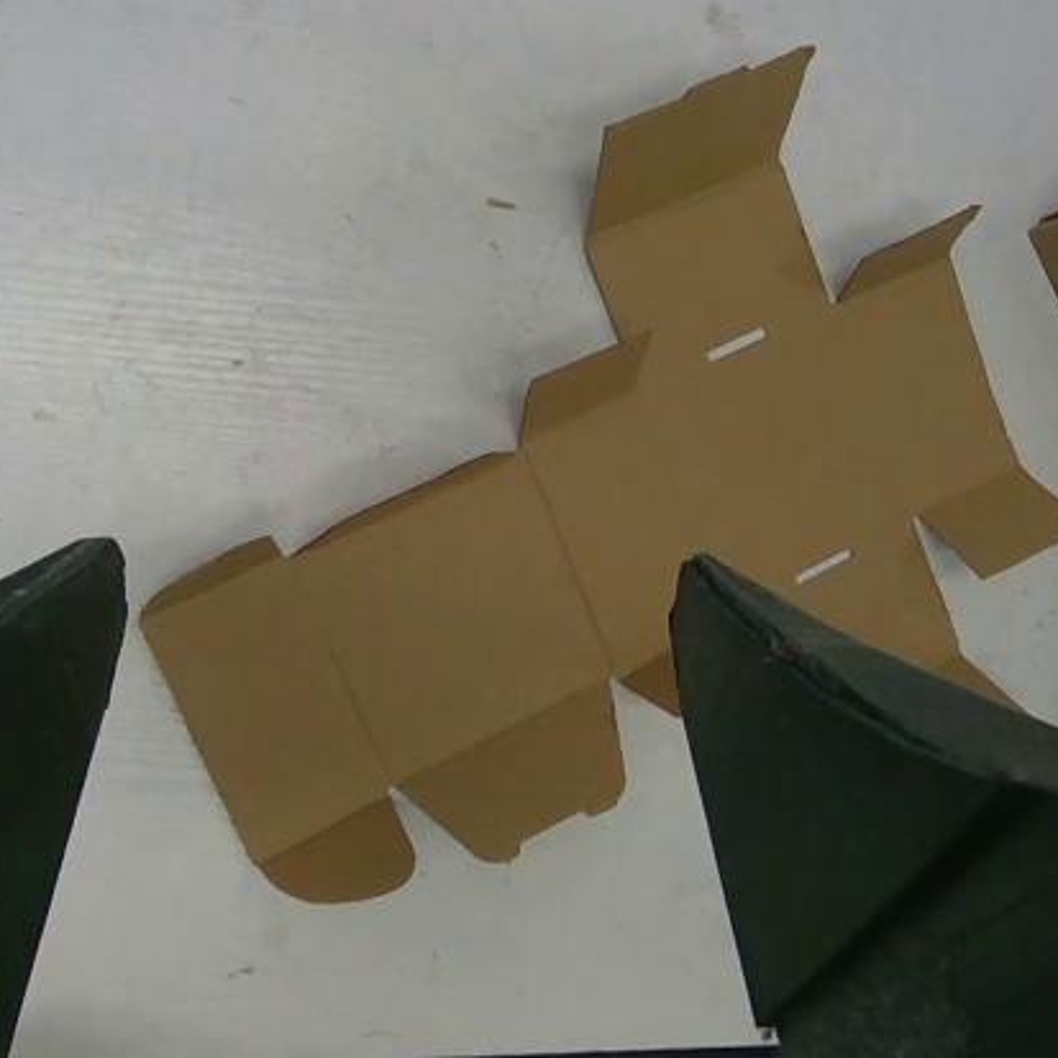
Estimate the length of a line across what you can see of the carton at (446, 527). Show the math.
Physical size: about 37.9 cm
Endpoints: (144, 632), (975, 345)
Apparent size = sqrt((975 - 144)^2 + (632 - 345)^2) = 879 px
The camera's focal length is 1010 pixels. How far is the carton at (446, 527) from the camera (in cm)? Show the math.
Depth = focal length * physical size / apparent size = 1010 * 37.9 / 879 = 43.5 cm
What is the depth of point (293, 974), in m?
0.39
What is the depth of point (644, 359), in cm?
41.9
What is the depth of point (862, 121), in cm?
44.7
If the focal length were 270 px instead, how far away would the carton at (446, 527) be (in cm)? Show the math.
Depth = focal length * physical size / apparent size = 270 * 37.9 / 879 = 11.6 cm
